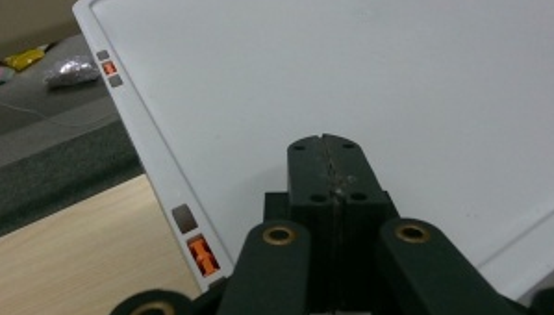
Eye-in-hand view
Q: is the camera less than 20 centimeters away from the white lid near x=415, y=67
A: yes
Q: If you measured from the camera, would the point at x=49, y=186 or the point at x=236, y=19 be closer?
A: point at x=236, y=19
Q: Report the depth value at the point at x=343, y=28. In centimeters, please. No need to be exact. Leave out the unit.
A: 17
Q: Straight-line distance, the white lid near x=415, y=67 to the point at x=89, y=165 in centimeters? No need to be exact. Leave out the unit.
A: 135
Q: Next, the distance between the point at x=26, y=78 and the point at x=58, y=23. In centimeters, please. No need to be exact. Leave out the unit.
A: 62
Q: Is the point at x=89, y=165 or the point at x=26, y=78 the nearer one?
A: point at x=89, y=165
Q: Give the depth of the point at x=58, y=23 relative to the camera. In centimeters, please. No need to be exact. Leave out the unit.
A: 131
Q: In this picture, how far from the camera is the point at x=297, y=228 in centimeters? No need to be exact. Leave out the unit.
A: 7
